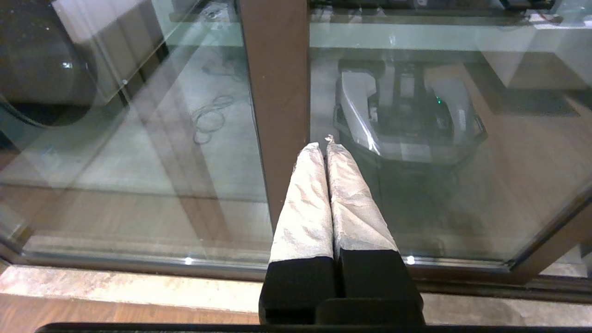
From this vantage point, how far off is the brown post @ column 278, row 92?
Answer:
Roughly 47 cm.
Which is closer to the camera if you compare the point at column 444, row 46 and the bottom track @ column 138, row 266?
Answer:
The point at column 444, row 46, it seems.
So how far away from us is the point at column 232, row 197 in this picture?
Answer:
77 cm.
I'd like the distance from the camera to the point at column 227, row 114.
Answer:
It's roughly 57 cm from the lens.
Find the distance between the point at column 531, row 172 and the camera.
Answer:
I'd estimate 63 cm.
Tell me how far into the scene the point at column 79, row 126 sits, measured from the camera.
Answer:
Approximately 63 cm.
What's the depth to the point at column 34, row 82?
Answer:
The point at column 34, row 82 sits about 55 cm away.
I need the actual distance from the brown post @ column 278, row 92 to the point at column 79, row 126, not the on-screen one.
Answer:
Roughly 46 cm.
